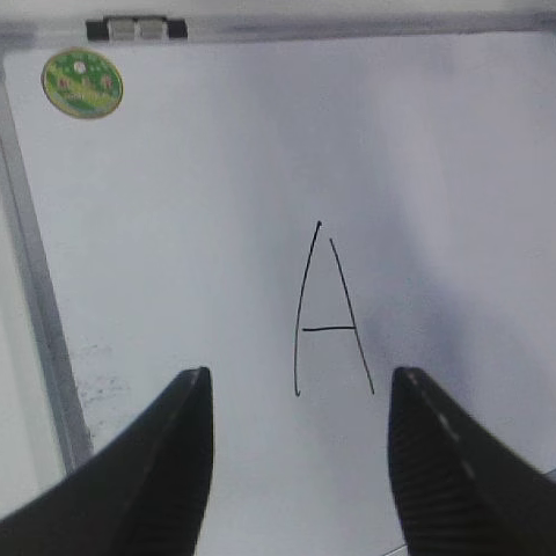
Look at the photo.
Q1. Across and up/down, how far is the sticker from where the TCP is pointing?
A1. To aim the arm at the sticker, jog it 6.2 in to the left and 1.8 in up.

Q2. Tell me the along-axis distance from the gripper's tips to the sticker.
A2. Along the gripper's pointing direction, the sticker lies ahead of the fingertips by 13.2 in.

